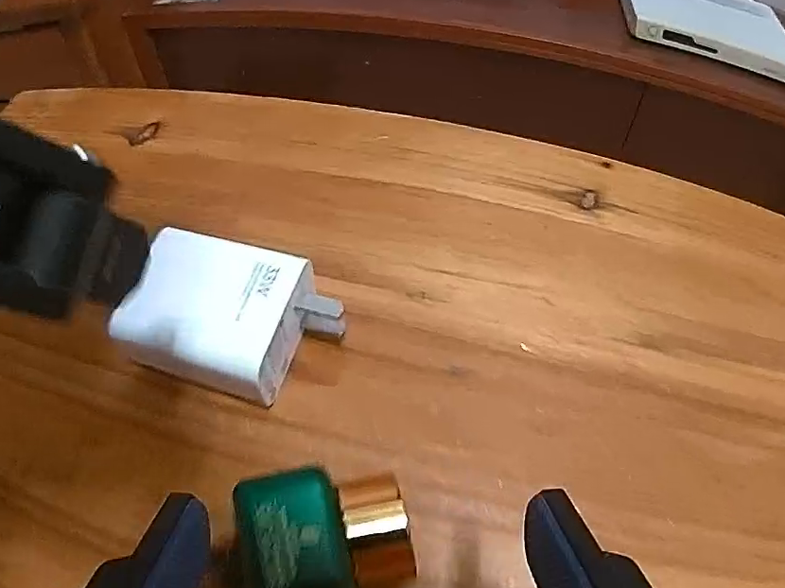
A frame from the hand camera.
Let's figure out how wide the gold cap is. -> ~0.6 in
